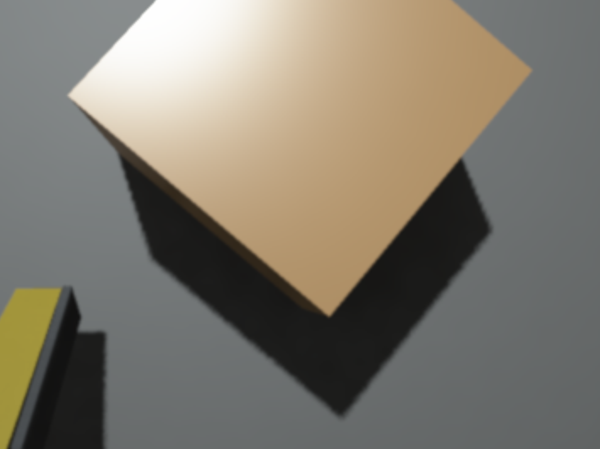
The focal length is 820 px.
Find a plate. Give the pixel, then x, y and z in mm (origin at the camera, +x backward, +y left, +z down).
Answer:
(496, 297), at (-124, -30, 11)

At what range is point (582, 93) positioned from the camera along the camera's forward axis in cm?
12.8

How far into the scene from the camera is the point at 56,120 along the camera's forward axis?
121 millimetres

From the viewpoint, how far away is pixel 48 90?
12.1cm

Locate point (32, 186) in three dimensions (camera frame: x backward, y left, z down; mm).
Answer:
(-120, 38, -5)

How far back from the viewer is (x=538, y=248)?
0.411 ft

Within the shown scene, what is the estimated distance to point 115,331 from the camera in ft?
0.392

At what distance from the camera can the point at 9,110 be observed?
0.396 feet

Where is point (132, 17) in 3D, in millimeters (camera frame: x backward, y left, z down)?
(-123, 25, -31)

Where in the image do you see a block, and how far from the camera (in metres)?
[300, 90], 0.088 metres

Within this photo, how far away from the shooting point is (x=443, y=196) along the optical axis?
0.409ft

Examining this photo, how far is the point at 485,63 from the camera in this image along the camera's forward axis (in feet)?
0.295
